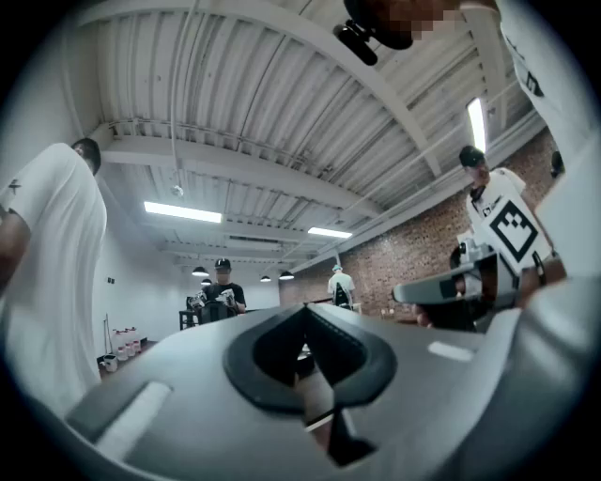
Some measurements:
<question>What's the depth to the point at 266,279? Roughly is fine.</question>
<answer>Approximately 493 cm</answer>
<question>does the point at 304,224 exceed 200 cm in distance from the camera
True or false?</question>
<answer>True</answer>
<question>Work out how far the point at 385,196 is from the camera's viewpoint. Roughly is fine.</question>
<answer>Approximately 288 cm</answer>
